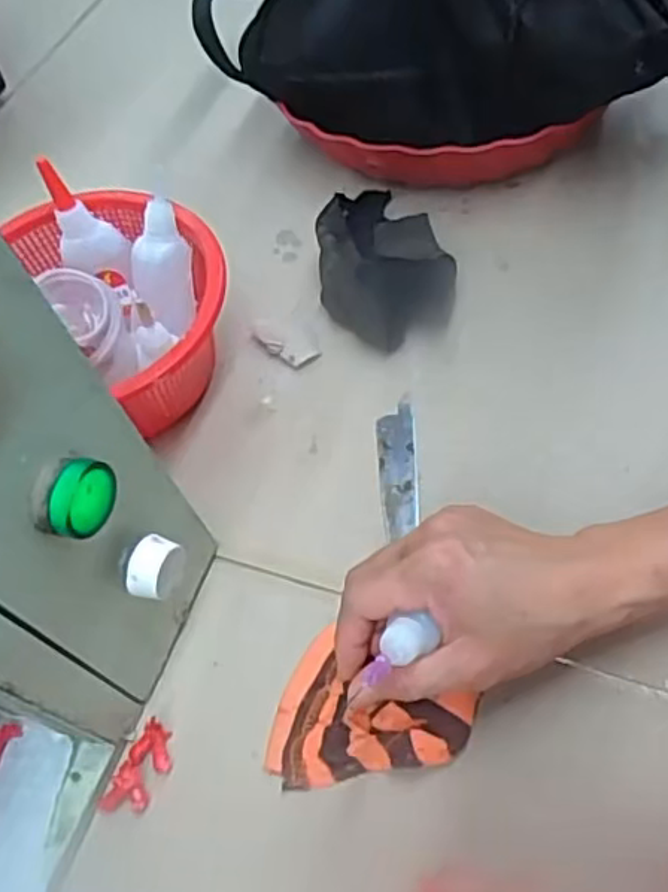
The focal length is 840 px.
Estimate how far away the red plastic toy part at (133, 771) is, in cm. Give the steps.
Endpoints: (159, 718), (105, 812)
Actual span: about 4.8 cm
Span in pixels = sqrt((159 - 105)^2 + (812 - 718)^2) = 108 px
Distance = focal length * actual span / span in pixels = 840 * 4.8 / 108 = 37.3 cm
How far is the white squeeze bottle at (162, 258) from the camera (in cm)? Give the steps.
Endpoints: (158, 196), (171, 333)
Actual span: about 7.7 cm
Span in pixels = sqrt((171 - 158)^2 + (333 - 196)^2) = 138 px
Distance = focal length * actual span / span in pixels = 840 * 7.7 / 138 = 46.9 cm
